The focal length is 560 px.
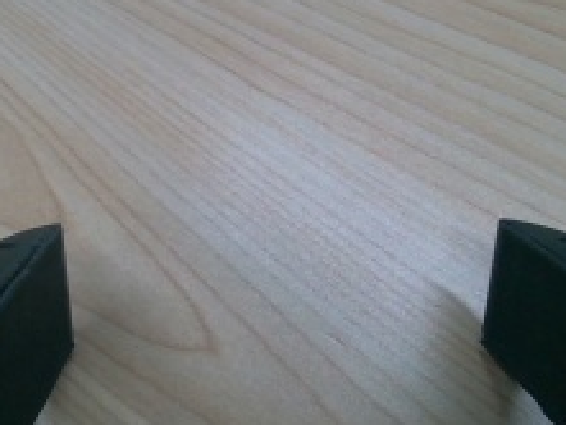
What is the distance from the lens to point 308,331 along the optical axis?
0.343 feet

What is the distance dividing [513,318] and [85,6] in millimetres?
125

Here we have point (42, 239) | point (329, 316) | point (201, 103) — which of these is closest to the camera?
point (42, 239)

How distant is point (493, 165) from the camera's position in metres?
0.127

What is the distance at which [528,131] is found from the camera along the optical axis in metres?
0.132

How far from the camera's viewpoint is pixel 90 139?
4.80 inches

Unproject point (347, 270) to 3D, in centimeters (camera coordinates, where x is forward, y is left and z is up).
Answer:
(11.1, -1.2, -1.1)

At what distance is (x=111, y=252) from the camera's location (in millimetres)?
109

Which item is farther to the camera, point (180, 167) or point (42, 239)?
point (180, 167)

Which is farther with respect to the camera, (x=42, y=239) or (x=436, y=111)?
(x=436, y=111)

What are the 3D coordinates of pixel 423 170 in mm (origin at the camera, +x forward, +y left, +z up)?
(125, -30, 9)

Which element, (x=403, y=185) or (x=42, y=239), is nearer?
(x=42, y=239)

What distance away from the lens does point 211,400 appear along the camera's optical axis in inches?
3.81

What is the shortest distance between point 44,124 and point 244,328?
6.6 cm

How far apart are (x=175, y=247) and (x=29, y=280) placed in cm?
4.2

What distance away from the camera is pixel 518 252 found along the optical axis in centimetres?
8.3

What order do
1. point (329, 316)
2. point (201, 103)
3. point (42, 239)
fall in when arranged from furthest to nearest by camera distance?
point (201, 103), point (329, 316), point (42, 239)

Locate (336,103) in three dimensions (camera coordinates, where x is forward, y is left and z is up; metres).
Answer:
(0.132, -0.012, 0.025)

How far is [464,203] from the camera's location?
0.121 metres

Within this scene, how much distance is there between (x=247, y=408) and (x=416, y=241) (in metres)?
0.047

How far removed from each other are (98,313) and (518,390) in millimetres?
77

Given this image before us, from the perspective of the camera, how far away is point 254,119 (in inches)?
5.04

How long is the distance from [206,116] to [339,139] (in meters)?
0.031
